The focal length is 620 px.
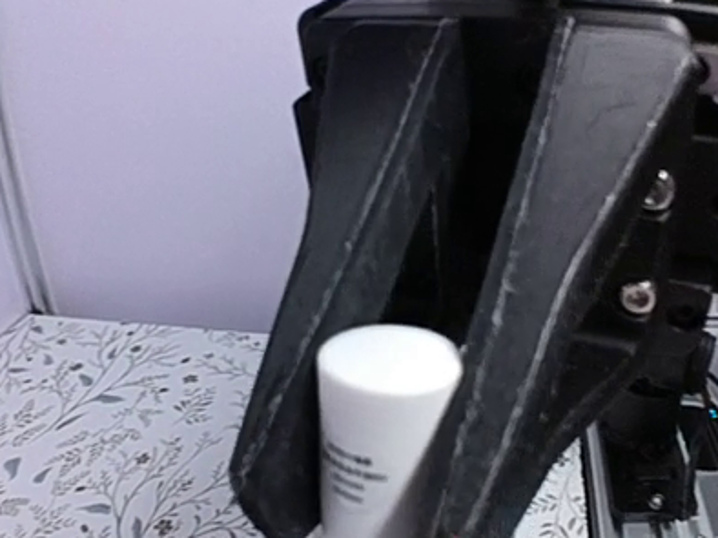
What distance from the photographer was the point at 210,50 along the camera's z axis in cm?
64.3

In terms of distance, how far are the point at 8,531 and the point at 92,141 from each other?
1.569 feet

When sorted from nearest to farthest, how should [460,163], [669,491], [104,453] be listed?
[460,163] → [669,491] → [104,453]

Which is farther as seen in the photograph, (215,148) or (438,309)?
(215,148)

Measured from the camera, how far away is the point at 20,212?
784 mm

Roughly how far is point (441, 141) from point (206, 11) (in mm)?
616

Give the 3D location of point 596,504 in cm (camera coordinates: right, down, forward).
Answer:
(18.2, 18.2, 43.1)

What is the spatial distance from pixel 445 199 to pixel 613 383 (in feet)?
0.14

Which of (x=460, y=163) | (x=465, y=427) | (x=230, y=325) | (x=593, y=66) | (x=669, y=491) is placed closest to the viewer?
(x=465, y=427)

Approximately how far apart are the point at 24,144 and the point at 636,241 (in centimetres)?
83.7

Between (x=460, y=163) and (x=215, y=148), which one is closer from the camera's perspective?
(x=460, y=163)

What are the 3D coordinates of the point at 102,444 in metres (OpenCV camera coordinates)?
(-0.241, 0.164, 0.537)

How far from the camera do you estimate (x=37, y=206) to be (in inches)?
30.87

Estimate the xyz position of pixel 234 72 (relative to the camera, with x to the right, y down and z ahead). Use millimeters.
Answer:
(-137, -214, 648)

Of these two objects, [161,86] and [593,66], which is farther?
[161,86]

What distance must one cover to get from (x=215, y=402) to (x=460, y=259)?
518 mm

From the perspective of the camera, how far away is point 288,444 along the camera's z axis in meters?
0.07

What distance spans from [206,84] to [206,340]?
291mm

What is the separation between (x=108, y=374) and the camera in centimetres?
64.5

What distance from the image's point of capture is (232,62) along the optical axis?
64.4cm

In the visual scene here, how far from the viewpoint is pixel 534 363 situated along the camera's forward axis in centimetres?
6.3

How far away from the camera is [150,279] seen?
0.79 metres

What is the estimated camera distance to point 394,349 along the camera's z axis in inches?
2.59
